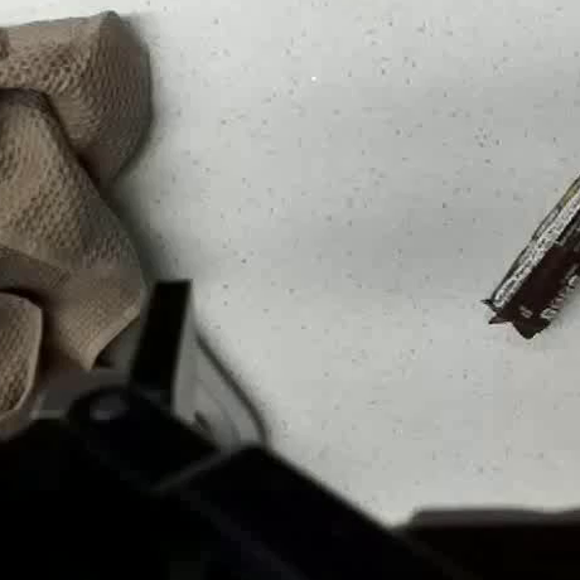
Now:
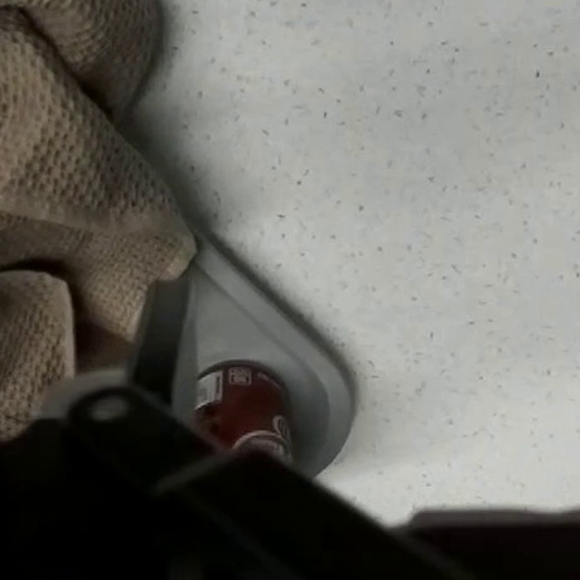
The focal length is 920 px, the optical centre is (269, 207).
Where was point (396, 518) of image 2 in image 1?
hidden
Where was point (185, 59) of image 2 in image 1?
[166, 149]
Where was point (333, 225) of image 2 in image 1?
[267, 300]
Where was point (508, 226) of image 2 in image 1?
[410, 325]
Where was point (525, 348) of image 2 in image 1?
[415, 432]
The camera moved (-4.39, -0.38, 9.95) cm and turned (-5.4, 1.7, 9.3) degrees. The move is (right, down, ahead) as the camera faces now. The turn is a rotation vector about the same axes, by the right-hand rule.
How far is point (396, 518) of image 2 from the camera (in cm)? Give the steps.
Same point in image 1: hidden, so can't triangulate
Depth ≈ 54.0 cm
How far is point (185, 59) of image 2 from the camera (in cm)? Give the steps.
Same point in image 1: (166, 149)
Lens distortion: small
Without the rotation = (166, 149) rotated by (5.4, -1.7, -9.3) degrees = (122, 81)
Disparity in x = 122 − 185 = -63 px
Pixels from centre = 122 − 269 = -147 px
Depth = (focal length × move right − pixels from centre × move ahead) / disparity = (920 × (-4.39) − (-147) × 9.95) / (-63) = (-4038.8 − (-1462.65)) / (-63) = -2576.15 / (-63) = 40.9 cm
